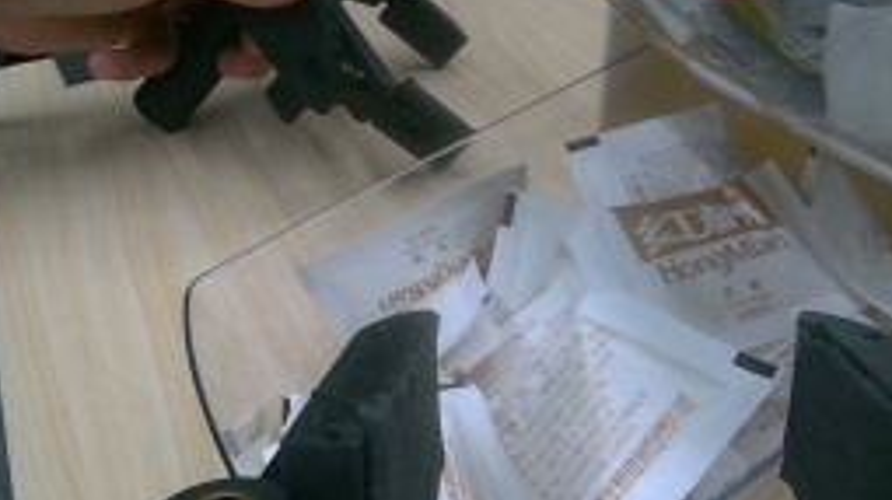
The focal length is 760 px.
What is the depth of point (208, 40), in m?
0.298
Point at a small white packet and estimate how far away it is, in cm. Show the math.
Pixel: (666, 155)
Opposite edges: (577, 181), (729, 139)
Apparent size = √((729 − 577)² + (181 − 139)²) = 158 px
Real size ≈ 4.6 cm
Distance from the camera = focal length × real size ÷ apparent size = 760 × 4.6 ÷ 158 = 22.1 cm
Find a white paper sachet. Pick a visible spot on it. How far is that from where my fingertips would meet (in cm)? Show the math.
Where the fingertips would meet: pixel (604, 358), depth ≈ 11.2 cm
White paper sachet: pixel (701, 253), depth ≈ 18.9 cm
Forward = object depth − fingertip depth = 18.9 − 11.2 = 7.7 cm
Right of the fingertips ≈ 3.0 cm
Down from the fingertips ≈ -2.2 cm
Straight-line distance = √(forward² + right² + down²) = √(7.7² + 3.0² + (-2.2)²) = 8.6 cm
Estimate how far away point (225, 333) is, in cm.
19.4
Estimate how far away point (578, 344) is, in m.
0.165
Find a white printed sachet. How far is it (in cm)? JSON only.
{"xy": [414, 267], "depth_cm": 21.0}
